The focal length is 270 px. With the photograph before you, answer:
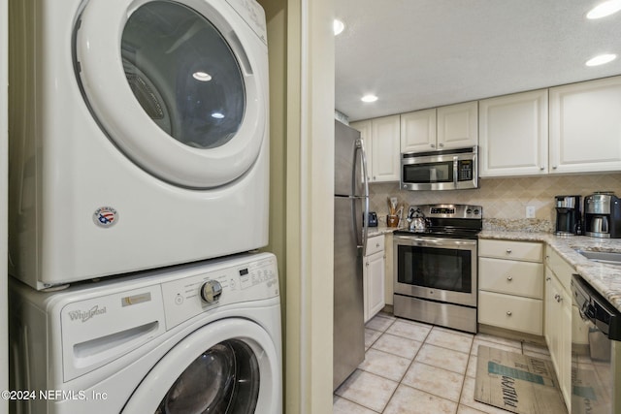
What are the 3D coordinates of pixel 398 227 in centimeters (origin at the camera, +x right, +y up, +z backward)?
(107, -25, -335)

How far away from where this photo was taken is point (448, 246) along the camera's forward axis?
2600 mm

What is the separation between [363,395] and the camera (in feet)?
5.64

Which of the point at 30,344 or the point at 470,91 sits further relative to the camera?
the point at 470,91

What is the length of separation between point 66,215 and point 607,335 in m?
1.41

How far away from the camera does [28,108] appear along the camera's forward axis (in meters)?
0.48

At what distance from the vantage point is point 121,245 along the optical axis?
0.54 m

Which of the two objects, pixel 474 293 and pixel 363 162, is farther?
pixel 474 293

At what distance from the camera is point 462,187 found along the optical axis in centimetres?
274

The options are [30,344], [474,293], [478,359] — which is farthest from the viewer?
[474,293]

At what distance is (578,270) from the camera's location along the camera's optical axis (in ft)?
4.00

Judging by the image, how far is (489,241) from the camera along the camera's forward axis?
2453mm

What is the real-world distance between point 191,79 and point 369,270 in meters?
2.22

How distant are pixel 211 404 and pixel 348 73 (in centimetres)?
230

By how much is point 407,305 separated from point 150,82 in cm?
289

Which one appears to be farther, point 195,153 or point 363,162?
point 363,162

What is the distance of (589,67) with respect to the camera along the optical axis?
81.4 inches

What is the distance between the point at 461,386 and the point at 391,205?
6.75 feet

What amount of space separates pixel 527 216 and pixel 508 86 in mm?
1271

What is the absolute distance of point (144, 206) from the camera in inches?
22.3

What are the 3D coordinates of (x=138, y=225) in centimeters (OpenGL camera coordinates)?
(-35, -4, -56)

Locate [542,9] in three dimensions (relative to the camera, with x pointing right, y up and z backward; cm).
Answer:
(125, 107, -148)

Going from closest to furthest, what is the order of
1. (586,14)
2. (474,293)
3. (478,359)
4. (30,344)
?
(30,344) → (586,14) → (478,359) → (474,293)
